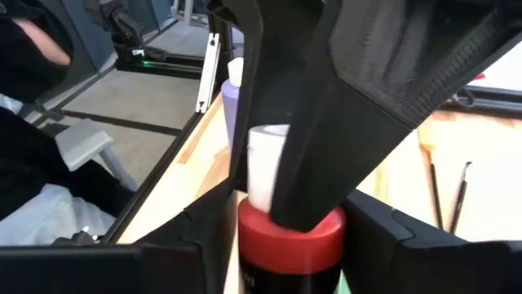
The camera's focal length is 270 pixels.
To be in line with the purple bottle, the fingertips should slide 4.4 centimeters left.
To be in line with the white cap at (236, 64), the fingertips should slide 3.6 centimeters left.
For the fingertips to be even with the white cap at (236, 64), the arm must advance 20.8 centimeters.
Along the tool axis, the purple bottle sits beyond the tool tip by 21.3 centimeters.
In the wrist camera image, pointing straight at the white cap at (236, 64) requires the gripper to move up.
